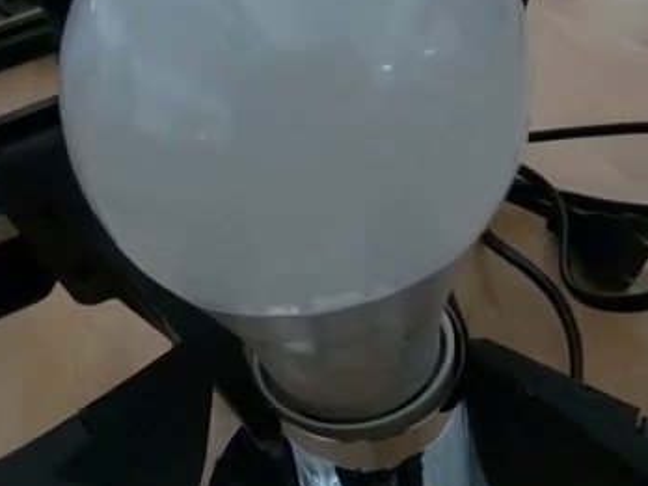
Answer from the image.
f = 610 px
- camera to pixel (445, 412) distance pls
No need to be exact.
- Roughly 0.10 m.
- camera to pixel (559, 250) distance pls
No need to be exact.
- Roughly 0.23 m.
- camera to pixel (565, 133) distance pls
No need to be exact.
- Roughly 0.29 m.
